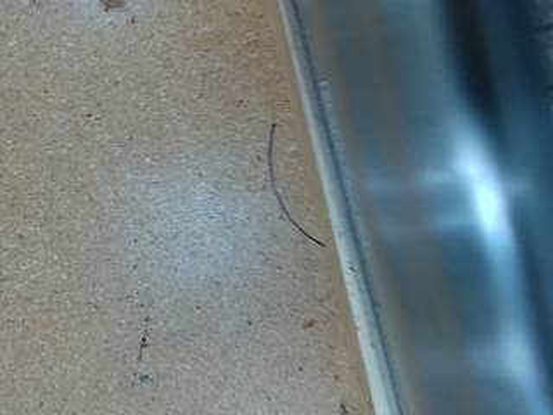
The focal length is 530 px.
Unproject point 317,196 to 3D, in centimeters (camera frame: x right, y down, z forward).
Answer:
(1.8, -0.5, 30.0)

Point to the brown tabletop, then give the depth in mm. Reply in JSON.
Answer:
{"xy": [139, 208], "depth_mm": 293}

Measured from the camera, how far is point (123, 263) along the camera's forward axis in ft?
0.976

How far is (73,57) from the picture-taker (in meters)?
0.278

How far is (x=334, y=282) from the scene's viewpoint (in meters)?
0.309

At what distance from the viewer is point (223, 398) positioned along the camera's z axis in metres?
0.315

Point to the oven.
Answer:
(441, 191)

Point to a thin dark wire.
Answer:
[277,192]

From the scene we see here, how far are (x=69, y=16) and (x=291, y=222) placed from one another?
15.9cm

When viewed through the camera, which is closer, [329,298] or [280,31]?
[280,31]

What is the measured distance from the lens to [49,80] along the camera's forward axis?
0.279 m

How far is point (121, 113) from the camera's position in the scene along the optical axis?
285 mm

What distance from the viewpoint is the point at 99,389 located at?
0.308m

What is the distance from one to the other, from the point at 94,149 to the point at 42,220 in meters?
0.048

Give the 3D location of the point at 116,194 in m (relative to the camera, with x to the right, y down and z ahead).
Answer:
(-0.092, -0.006, 0.291)

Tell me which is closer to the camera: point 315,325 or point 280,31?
point 280,31

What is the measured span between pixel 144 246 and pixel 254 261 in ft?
0.206

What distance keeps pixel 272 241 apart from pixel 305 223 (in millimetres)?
21

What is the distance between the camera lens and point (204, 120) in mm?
289
